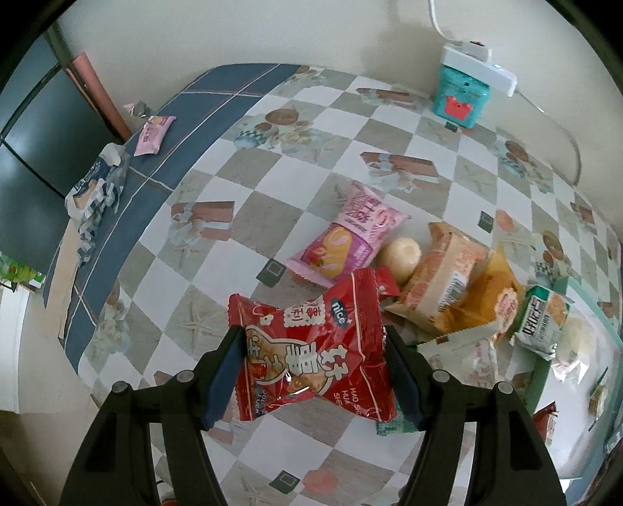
Estimate the real-world distance between the surface at (x=296, y=434) and the surface at (x=414, y=151).
Answer:
337 mm
What depth does the camera see the surface at (x=414, y=151) at?
Answer:
258 mm
Which is at less depth: the surface at (x=461, y=263) or the surface at (x=319, y=159)?
Answer:
the surface at (x=461, y=263)
Let me know the depth of the surface at (x=344, y=446).
Answer:
163 mm
Estimate how far from the lens the surface at (x=282, y=149) is.
Answer:
274 mm
Next, the distance between the surface at (x=319, y=159) and the surface at (x=181, y=98).
Answer:
406 mm
Compute the depth of the surface at (x=181, y=98) in camera coordinates.
Answer:
377 mm
